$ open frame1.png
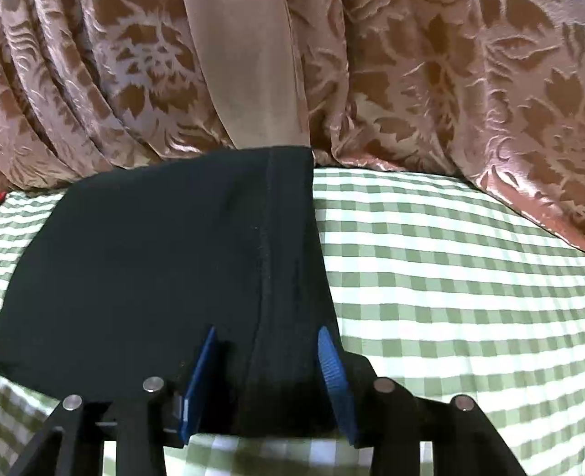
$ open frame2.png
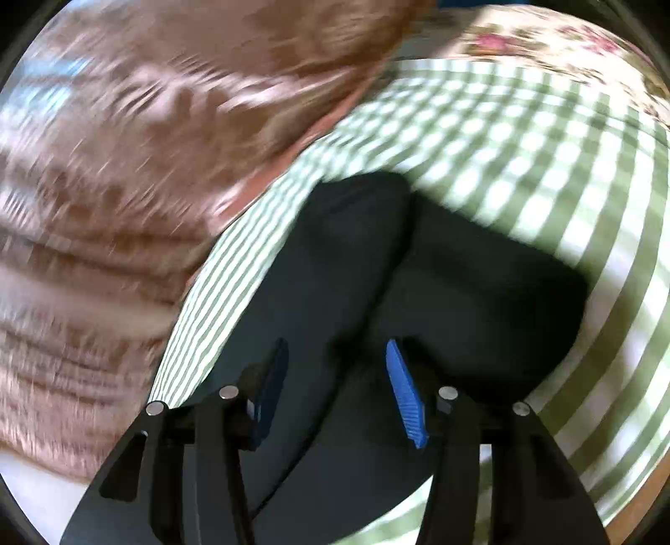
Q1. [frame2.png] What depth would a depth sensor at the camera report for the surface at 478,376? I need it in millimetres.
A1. 88

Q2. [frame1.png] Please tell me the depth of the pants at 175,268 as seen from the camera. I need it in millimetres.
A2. 156

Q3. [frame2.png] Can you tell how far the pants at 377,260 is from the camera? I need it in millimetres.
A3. 137

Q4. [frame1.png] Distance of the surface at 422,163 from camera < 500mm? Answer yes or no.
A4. Yes

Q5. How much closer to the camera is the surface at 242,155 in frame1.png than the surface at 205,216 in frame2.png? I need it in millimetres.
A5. 190

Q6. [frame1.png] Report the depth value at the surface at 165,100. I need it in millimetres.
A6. 272

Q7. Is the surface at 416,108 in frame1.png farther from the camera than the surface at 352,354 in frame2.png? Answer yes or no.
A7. Yes

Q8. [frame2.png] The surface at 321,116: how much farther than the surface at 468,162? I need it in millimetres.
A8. 157

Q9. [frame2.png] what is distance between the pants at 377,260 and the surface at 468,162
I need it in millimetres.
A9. 89

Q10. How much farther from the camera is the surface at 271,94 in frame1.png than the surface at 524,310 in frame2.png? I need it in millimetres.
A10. 176

